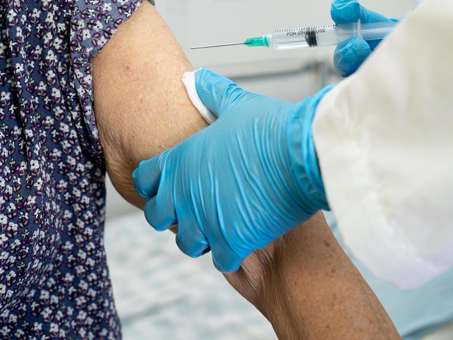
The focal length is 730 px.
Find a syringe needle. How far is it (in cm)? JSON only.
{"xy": [218, 45], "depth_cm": 55.2}
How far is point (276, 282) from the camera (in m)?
0.511
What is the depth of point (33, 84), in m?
0.514
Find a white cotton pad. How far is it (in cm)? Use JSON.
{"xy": [195, 97], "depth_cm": 53.7}
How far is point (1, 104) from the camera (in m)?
0.505
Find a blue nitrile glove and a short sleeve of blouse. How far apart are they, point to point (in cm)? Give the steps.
Blue nitrile glove: pixel (236, 174), depth ≈ 47.1 cm
Short sleeve of blouse: pixel (101, 24), depth ≈ 51.6 cm
Gap in the image plane ≈ 14.2 cm
Depth gap = 51.6 − 47.1 = 4.5 cm
Distance = √(gap in the image plane² + depth gap²) = √(14.2² + 4.5²) = 14.9 cm
